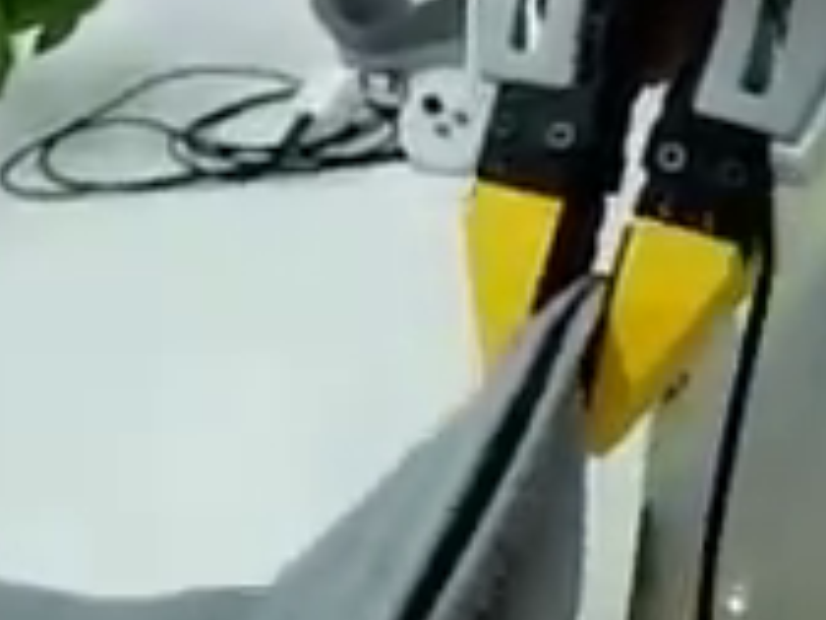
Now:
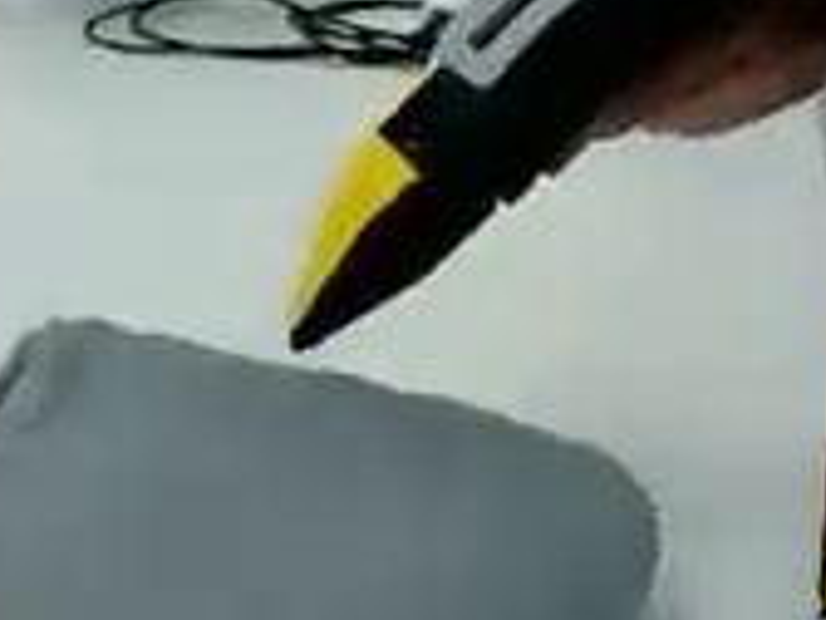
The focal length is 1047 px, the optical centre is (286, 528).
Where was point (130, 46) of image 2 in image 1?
[38, 192]
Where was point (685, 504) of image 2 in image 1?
hidden
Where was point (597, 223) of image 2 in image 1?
[427, 322]
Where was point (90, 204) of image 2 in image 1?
[9, 373]
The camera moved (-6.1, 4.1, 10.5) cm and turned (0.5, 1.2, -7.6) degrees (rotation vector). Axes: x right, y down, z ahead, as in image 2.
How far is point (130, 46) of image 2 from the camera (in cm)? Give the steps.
In image 1: (38, 192)
Lens distortion: too large to triangulate
Depth by eye ≈ 59.3 cm
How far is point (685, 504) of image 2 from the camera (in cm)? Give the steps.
In image 1: hidden, so can't triangulate
Depth by eye ≈ 28.7 cm
